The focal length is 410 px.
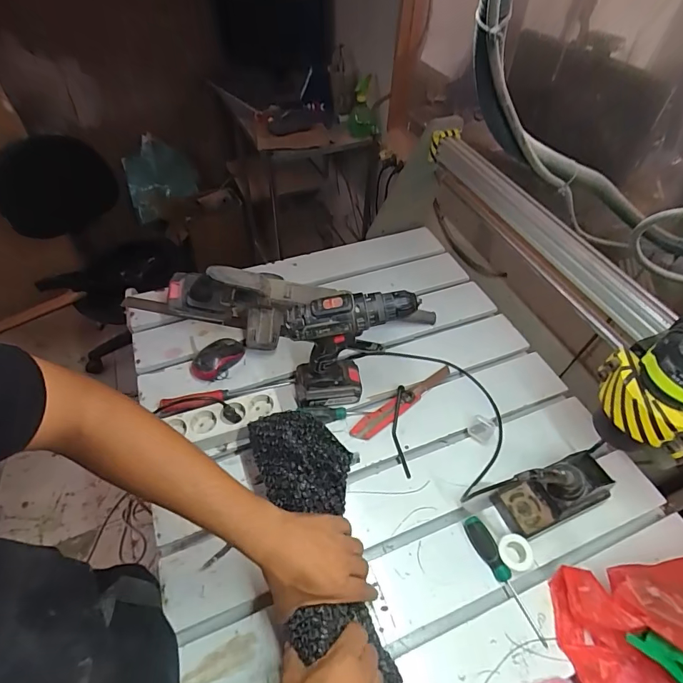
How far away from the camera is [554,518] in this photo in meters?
0.558

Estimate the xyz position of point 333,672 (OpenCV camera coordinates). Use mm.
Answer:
(-7, 305, 376)

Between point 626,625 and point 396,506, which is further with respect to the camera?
point 396,506

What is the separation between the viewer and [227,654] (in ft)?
1.559

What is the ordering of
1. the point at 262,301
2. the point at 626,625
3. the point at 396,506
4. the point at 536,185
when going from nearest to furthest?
the point at 626,625
the point at 396,506
the point at 262,301
the point at 536,185

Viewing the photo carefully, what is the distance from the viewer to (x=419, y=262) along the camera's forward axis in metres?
0.926

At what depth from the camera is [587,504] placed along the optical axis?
56.7 cm

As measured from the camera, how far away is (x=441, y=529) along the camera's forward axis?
22.31 inches

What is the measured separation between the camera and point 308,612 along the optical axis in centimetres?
43.0

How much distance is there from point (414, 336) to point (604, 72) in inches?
26.32

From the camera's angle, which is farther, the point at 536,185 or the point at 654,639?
the point at 536,185

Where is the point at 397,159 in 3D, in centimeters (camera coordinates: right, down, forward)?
(16.7, -54.1, 121.4)

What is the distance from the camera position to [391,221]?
987 millimetres

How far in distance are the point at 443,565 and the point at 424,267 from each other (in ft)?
1.959

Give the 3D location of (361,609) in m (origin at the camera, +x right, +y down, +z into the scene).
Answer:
(0.023, 0.307, 0.467)

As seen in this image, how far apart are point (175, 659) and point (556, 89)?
1109mm

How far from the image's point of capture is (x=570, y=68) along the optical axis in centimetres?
78.3

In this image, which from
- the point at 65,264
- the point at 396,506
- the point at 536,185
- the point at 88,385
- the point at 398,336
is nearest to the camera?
the point at 88,385

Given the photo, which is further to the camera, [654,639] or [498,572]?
[498,572]

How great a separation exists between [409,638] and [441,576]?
8.0 centimetres

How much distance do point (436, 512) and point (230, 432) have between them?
1.073 ft

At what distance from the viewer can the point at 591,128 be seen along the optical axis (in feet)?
2.999

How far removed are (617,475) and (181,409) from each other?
675 millimetres
